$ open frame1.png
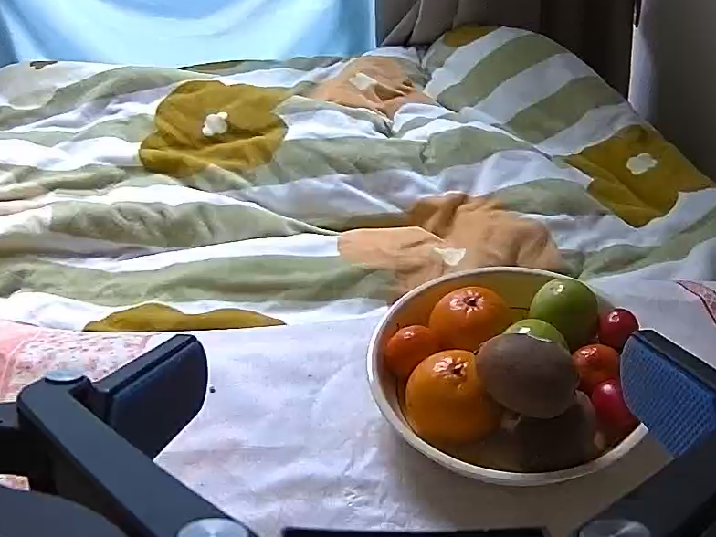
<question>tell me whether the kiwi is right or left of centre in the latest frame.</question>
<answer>right</answer>
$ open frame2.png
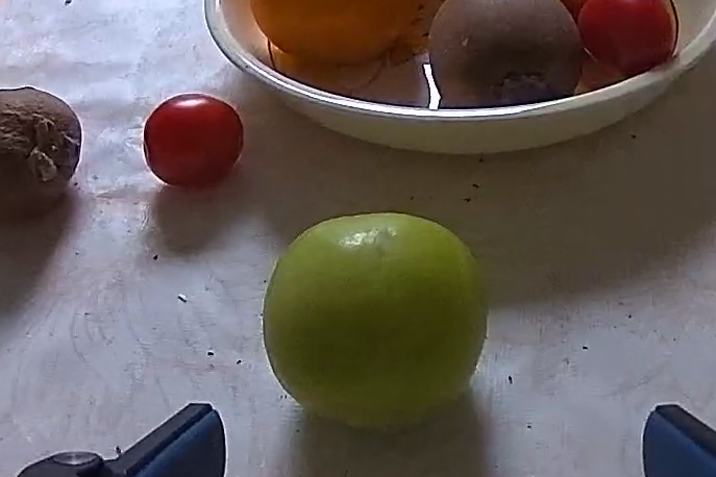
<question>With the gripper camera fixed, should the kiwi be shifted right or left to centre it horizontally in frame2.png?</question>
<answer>right</answer>
